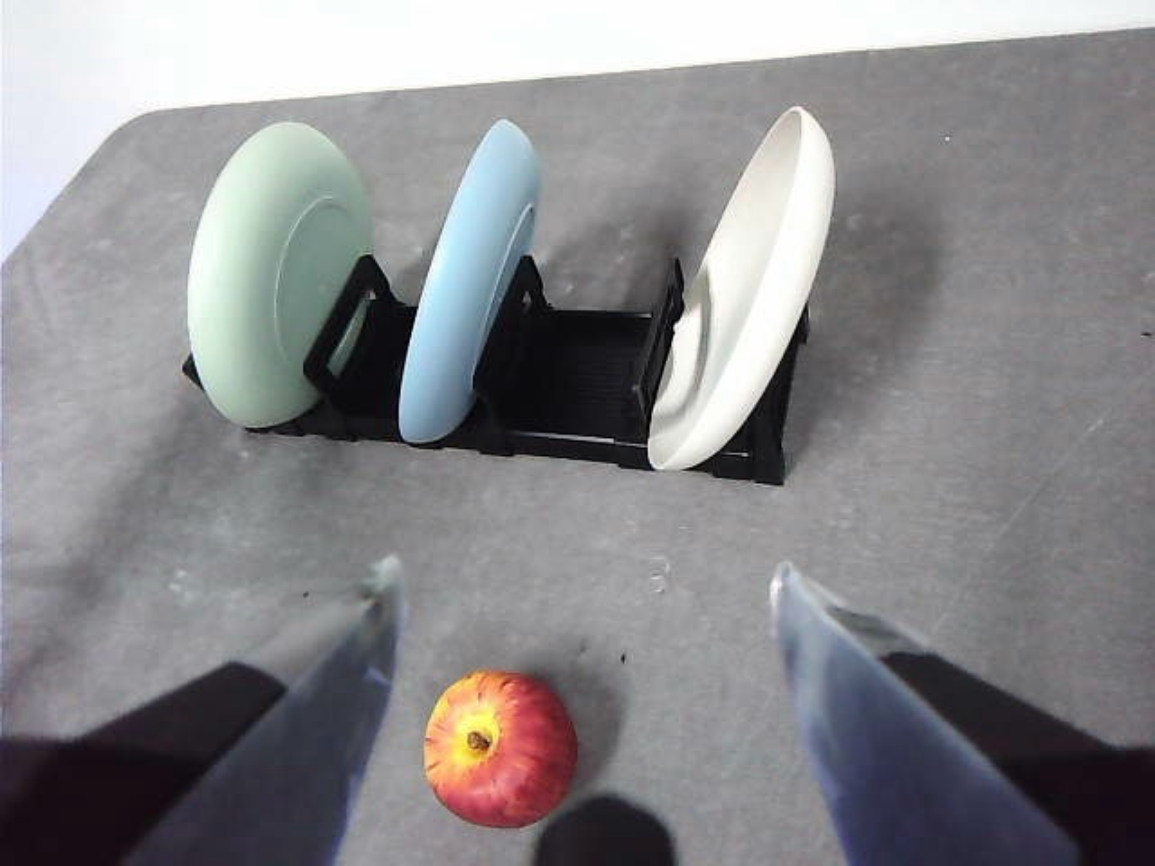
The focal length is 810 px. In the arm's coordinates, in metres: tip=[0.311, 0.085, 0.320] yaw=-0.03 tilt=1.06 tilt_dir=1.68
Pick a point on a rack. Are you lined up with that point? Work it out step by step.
Rack: at (578, 386)
Going straight down, the gripper lands: below the picture
Offset right in the picture ≈ -0.076 m
Offset up in the picture ≈ 0.300 m
Picture right, in the arm's axes = (cos(yaw), sin(yaw)) = (cos(-0.03), sin(-0.03)) = (1.000, -0.030)
Picture up, in the arm's axes = (-sin(yaw), cos(yaw)) = (0.030, 1.000)
Move = offset right × picture right + offset up × picture up = -0.076 × (1.000, -0.030) + 0.300 × (0.030, 1.000) = (-0.067, 0.302) m
New position = tip + move = (0.311, 0.085) + (-0.067, 0.302) = (0.244, 0.387) m
Distance to move = √((-0.067)² + 0.302²) = 0.309 m
Lined up (within 0.02 m)? 0.309 ≥ 0.02, so no
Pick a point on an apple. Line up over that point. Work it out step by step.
Apple: at (500, 747)
Going straight down, the gripper lands: below the picture
Offset right in the picture ≈ -0.099 m
Offset up in the picture ≈ 0.054 m
Picture right, in the arm's axes = (cos(yaw), sin(yaw)) = (cos(-0.03), sin(-0.03)) = (1.000, -0.030)
Picture up, in the arm's axes = (-sin(yaw), cos(yaw)) = (0.030, 1.000)
Move = offset right × picture right + offset up × picture up = -0.099 × (1.000, -0.030) + 0.054 × (0.030, 1.000) = (-0.097, 0.057) m
New position = tip + move = (0.311, 0.085) + (-0.097, 0.057) = (0.214, 0.142) m
Distance to move = √((-0.097)² + 0.057²) = 0.113 m
Already lined up (within 0.02 m)? 0.113 ≥ 0.02, so no
